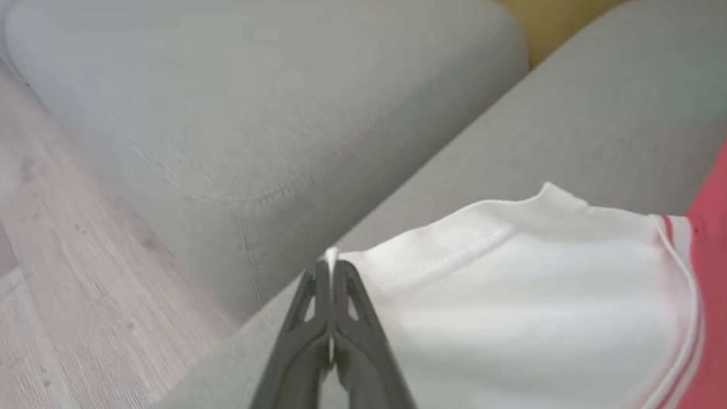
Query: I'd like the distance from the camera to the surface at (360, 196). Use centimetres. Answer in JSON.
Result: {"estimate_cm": 40.1}
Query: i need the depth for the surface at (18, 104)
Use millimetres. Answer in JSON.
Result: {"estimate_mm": 1225}
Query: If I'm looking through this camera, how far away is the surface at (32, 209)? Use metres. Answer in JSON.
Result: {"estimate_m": 0.850}
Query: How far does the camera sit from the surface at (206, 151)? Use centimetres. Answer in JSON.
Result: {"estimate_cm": 37.9}
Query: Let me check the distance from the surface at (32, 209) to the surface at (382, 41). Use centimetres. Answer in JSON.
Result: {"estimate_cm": 94.0}
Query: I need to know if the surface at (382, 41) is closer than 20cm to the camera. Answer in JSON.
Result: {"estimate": false}
